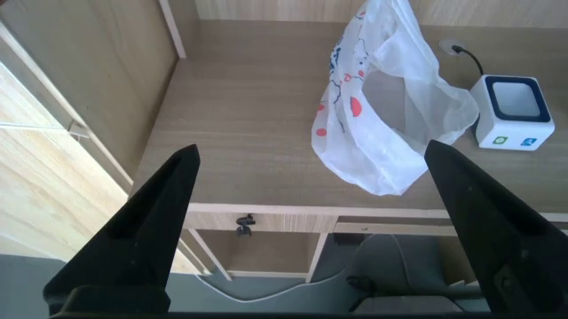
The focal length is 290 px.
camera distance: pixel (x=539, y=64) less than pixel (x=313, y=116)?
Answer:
no
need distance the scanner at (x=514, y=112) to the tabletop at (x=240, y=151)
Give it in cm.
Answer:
around 43.3 centimetres
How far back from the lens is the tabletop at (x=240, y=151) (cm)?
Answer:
around 47.1 centimetres
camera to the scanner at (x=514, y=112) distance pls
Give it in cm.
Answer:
around 45.2 centimetres
